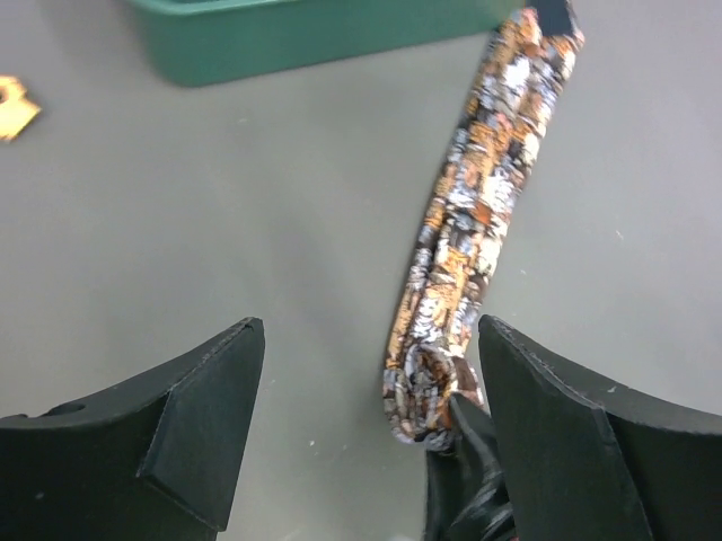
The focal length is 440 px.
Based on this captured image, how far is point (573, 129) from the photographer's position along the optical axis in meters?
0.390

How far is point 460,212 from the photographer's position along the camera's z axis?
32.1 cm

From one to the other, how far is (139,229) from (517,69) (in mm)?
314

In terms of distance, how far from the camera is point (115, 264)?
25.4cm

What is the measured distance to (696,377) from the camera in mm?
387

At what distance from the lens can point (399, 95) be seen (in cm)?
33.7

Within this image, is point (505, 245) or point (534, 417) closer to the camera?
point (534, 417)

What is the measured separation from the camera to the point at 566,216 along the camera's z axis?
0.370 m

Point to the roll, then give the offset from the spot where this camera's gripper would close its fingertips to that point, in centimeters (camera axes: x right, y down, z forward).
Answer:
(425, 395), offset (3.5, 5.6, 11.7)

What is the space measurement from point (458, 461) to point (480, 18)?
12.63 inches

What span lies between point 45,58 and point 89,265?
12.7cm

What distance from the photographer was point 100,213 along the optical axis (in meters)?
0.255

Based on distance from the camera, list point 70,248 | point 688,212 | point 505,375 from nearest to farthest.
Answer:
point 505,375 < point 70,248 < point 688,212

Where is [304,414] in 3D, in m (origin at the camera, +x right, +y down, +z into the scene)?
(-0.039, 0.089, 0.275)

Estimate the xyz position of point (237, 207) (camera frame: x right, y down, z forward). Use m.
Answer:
(-0.083, -0.041, 0.282)

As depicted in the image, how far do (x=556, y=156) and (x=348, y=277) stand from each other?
21.9 cm

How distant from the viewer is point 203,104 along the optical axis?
28.5 cm

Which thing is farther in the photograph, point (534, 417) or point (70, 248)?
point (70, 248)
